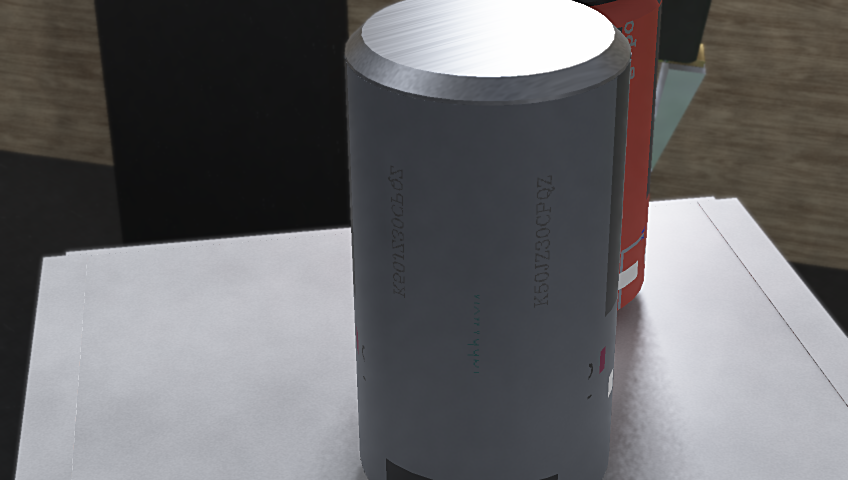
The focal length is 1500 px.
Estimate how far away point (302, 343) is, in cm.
45.6
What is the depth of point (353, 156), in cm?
34.8
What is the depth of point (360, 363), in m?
0.375
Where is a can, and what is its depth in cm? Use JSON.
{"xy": [486, 236], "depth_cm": 33.2}
